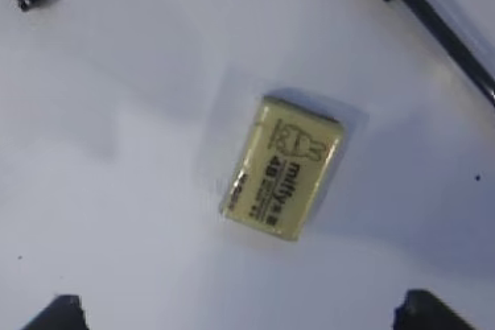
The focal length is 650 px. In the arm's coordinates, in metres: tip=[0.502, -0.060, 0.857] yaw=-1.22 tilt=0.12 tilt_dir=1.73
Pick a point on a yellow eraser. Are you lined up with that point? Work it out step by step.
Yellow eraser: pixel (295, 141)
Where the gripper would land: (255, 203)
Offset right in the picture ≈ 0.010 m
Offset up in the picture ≈ 0.016 m
Picture right, in the arm's axes = (cos(yaw), sin(yaw)) = (cos(-1.22), sin(-1.22)) = (0.344, -0.939)
Picture up, in the arm's axes = (-sin(yaw), cos(yaw)) = (0.939, 0.344)
Move = offset right × picture right + offset up × picture up = 0.010 × (0.344, -0.939) + 0.016 × (0.939, 0.344) = (0.018, -0.004) m
New position = tip + move = (0.502, -0.060) + (0.018, -0.004) = (0.520, -0.064) m
Distance to move = √(0.018² + (-0.004)²) = 0.018 m
Lined up (within 0.02 m)? 0.018 < 0.02, so yes
